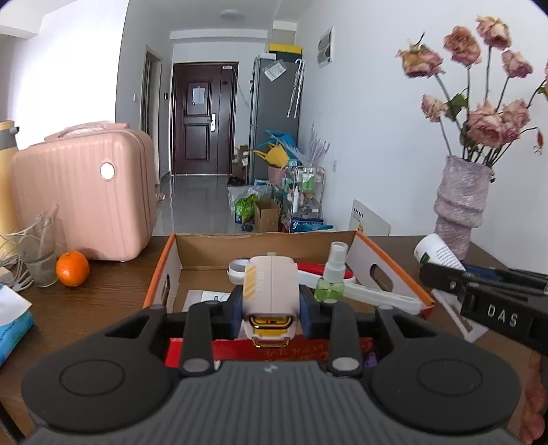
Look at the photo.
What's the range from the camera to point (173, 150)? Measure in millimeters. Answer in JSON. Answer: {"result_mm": 4402}
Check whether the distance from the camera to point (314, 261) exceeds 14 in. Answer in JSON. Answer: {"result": true}
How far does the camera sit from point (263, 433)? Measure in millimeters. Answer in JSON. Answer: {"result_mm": 37}
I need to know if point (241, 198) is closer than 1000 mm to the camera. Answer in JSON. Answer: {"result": false}
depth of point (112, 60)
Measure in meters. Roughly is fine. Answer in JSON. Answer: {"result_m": 1.82}
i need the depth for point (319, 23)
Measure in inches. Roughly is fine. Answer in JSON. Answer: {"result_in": 77}
